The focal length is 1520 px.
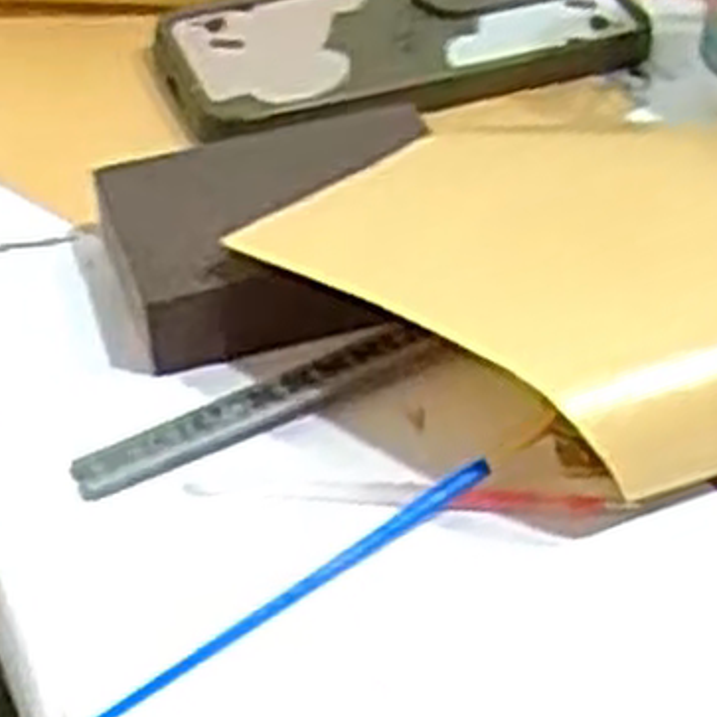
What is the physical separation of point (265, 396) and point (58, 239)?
10.5 centimetres

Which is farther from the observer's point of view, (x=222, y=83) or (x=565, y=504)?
(x=222, y=83)

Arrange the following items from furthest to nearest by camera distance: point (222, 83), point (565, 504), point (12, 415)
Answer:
point (222, 83) → point (12, 415) → point (565, 504)

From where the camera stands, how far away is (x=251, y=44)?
1.683 ft

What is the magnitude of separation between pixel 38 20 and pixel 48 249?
151 mm

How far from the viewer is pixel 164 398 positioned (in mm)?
401

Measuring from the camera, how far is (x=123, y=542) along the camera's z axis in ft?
1.23

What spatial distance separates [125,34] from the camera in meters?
0.55

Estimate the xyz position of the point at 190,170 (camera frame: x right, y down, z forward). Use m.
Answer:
(-0.048, -0.053, 0.435)

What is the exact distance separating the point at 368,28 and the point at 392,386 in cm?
18.2

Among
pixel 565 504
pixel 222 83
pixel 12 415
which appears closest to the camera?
pixel 565 504

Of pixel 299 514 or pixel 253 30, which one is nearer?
pixel 299 514

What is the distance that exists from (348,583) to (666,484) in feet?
0.26

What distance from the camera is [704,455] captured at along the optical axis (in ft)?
1.17

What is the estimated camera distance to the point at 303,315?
0.41 meters

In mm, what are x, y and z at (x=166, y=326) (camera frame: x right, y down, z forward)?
(-50, -8, 399)

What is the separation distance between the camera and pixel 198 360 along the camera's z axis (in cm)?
40.6

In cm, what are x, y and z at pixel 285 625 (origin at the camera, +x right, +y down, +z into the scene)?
(-1.6, 5.9, 34.0)

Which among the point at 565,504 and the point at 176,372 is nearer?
the point at 565,504

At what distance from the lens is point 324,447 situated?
0.38m

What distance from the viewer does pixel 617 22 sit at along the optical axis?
524 millimetres
